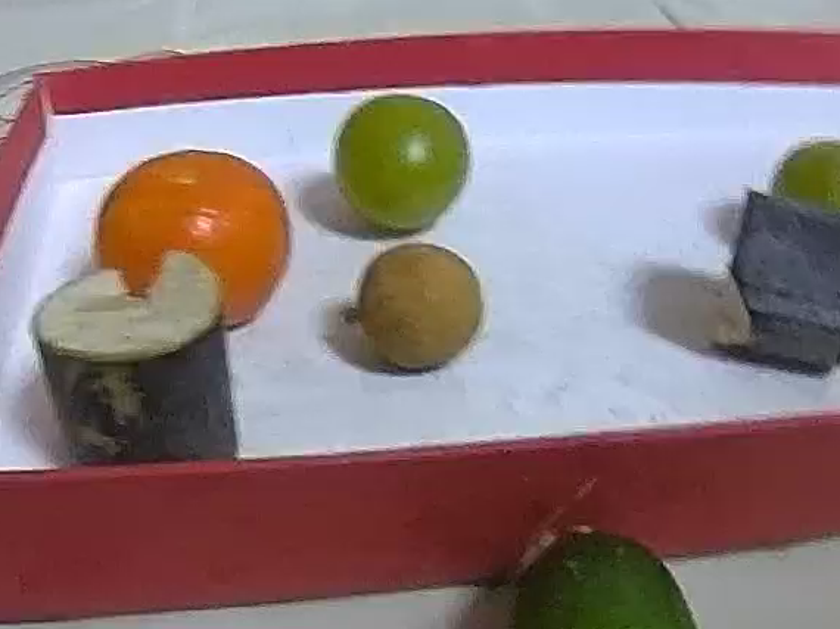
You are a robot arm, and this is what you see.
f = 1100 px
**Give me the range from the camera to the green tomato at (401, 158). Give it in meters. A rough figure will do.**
From the viewpoint of this photo, the green tomato at (401, 158) is 0.26 m away.

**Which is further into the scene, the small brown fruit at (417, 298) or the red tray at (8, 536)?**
Seen from the camera, of the small brown fruit at (417, 298) and the red tray at (8, 536) the further one is the small brown fruit.

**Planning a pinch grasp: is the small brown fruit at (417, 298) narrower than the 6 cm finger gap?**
yes

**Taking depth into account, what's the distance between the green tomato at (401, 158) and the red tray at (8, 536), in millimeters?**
The green tomato at (401, 158) and the red tray at (8, 536) sit about 140 mm from each other.

